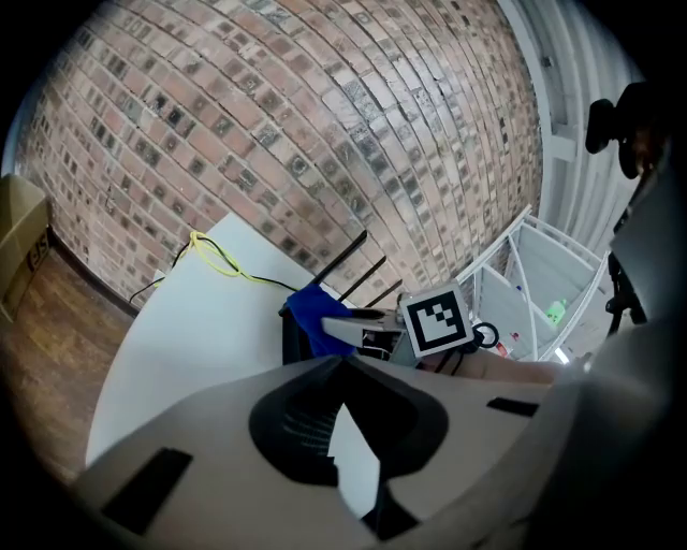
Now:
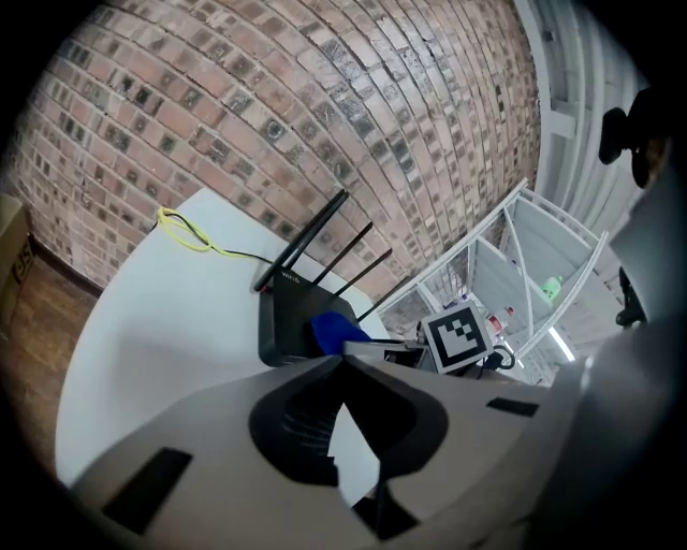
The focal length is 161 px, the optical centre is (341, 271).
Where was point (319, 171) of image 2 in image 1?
[337, 205]
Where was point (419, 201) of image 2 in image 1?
[427, 232]
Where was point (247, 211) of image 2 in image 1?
[269, 237]
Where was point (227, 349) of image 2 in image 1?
[255, 368]
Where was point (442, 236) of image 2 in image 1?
[449, 265]
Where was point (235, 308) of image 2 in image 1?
[262, 331]
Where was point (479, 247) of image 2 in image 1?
[484, 274]
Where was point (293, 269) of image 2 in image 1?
hidden
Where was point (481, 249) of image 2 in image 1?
[486, 276]
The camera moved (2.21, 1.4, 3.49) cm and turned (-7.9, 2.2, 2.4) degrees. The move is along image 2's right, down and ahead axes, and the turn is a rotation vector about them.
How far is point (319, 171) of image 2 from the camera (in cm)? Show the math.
Match in image 1: (337, 205)
Lens distortion: too large to triangulate
Depth ≈ 40.2 cm
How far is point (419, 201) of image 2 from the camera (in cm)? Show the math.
Match in image 1: (427, 232)
Lens distortion: too large to triangulate
Depth ≈ 57.1 cm
